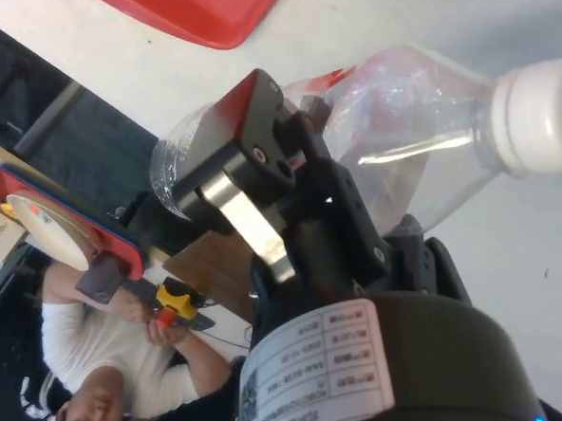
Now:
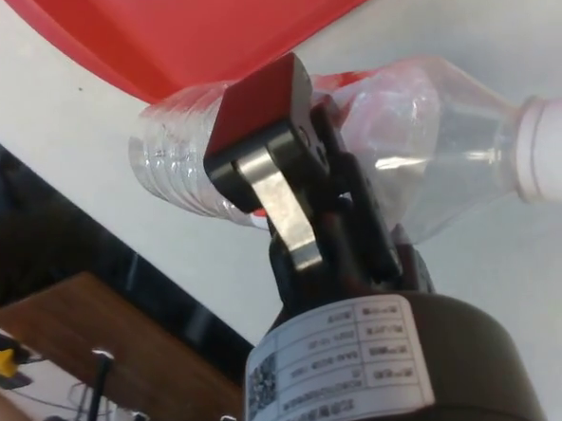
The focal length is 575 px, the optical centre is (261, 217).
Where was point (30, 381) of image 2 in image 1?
[213, 323]
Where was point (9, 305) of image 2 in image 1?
[176, 255]
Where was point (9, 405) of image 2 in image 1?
[204, 345]
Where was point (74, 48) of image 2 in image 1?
[119, 1]
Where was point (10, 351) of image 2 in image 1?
[187, 296]
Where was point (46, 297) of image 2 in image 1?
[199, 246]
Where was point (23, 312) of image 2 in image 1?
[186, 261]
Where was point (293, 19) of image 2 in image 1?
out of view
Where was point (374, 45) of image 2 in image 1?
out of view
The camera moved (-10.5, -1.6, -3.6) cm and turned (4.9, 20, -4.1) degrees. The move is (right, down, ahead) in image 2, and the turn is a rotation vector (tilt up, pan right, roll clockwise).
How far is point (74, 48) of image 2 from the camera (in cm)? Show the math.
Same point in image 1: (119, 1)
Lens distortion: small
Without the rotation = (119, 1) rotated by (-4.9, -20, 4.1) degrees = (-98, 8)
Disparity in x = -98 - 74 = -172 px
Pixels from centre = -98 - 261 = -359 px
Depth = (focal length × move right - pixels from centre × move ahead) / disparity = (575 × (-10.5) - (-359) × (-3.6)) / (-172) = (-6037.5 - 1292.4) / (-172) = -7329.9 / (-172) = 42.6 cm
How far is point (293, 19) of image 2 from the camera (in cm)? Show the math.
Same point in image 1: out of view, so can't triangulate
Estimated depth ≈ 37.8 cm
